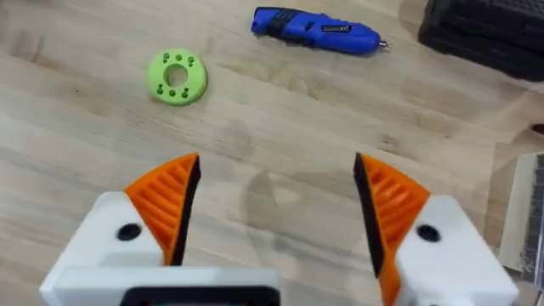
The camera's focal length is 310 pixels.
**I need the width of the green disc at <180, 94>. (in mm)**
about 91 mm

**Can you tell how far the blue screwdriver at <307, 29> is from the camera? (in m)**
about 0.482 m

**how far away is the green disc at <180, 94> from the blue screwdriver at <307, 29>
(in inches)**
about 8.7 in

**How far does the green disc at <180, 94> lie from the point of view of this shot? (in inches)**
about 18.9 in

